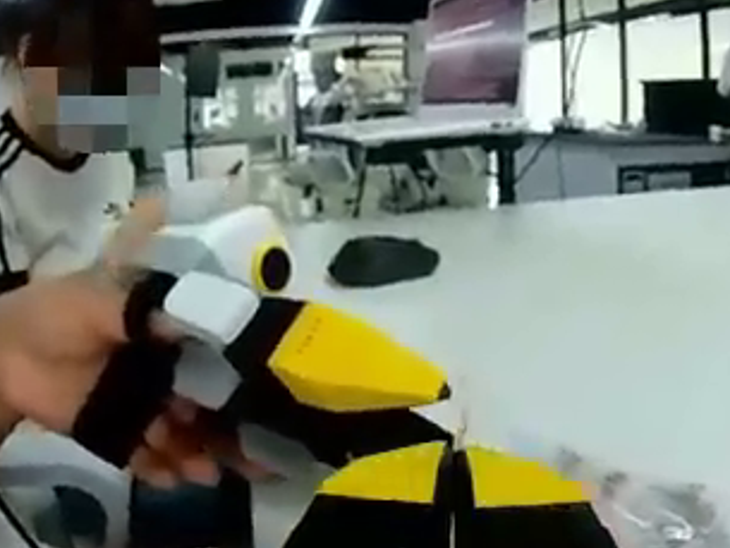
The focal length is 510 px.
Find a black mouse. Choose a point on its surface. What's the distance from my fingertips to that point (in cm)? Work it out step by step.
Where the fingertips would meet: pixel (481, 424), depth ≈ 12.8 cm
Black mouse: pixel (374, 259), depth ≈ 43.8 cm
Ahead = object depth - fingertip depth = 43.8 - 12.8 = 31.0 cm
Right of the fingertips ≈ -6.8 cm
Down from the fingertips ≈ -1.9 cm
Total distance = √(ahead² + right² + down²) = √(31.0² + (-6.8)² + (-1.9)²) = 31.8 cm
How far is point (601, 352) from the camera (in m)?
0.30
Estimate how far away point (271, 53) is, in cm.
501.5
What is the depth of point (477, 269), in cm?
48.3
